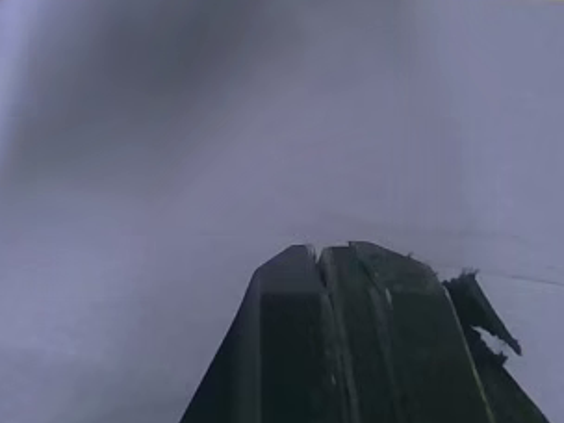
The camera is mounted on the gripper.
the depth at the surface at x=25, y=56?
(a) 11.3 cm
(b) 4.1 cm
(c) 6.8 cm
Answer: a
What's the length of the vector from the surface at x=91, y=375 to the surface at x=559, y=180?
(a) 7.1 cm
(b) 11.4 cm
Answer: a
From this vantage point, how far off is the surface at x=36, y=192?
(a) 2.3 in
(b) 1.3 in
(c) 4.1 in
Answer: c
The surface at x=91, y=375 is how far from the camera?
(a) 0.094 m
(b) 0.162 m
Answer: a
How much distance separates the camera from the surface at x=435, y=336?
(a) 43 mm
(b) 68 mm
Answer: b
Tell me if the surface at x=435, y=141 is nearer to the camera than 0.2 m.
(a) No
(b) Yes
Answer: b
